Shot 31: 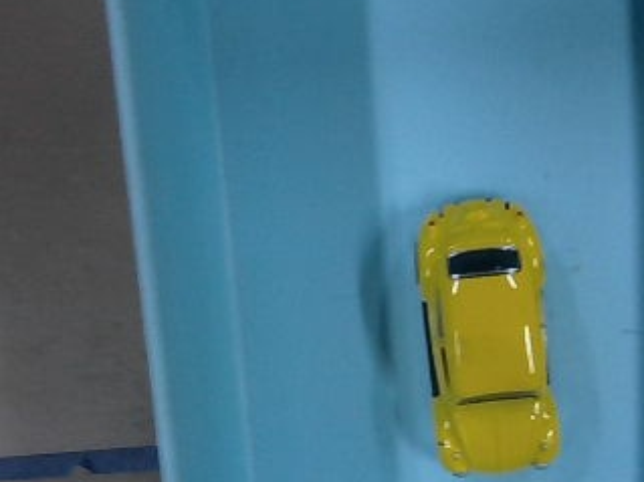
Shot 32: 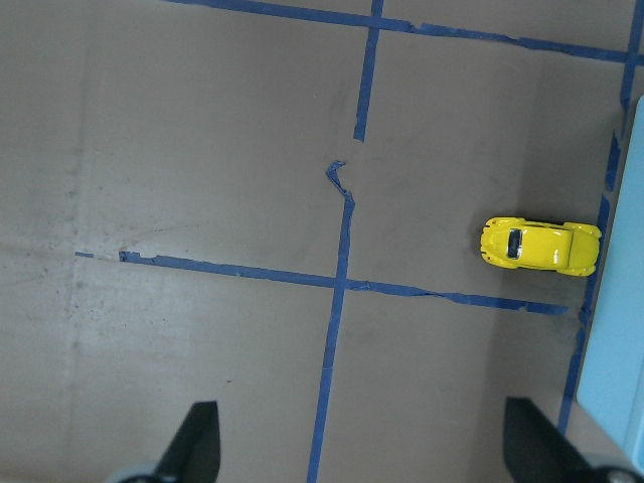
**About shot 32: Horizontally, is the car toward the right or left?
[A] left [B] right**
B

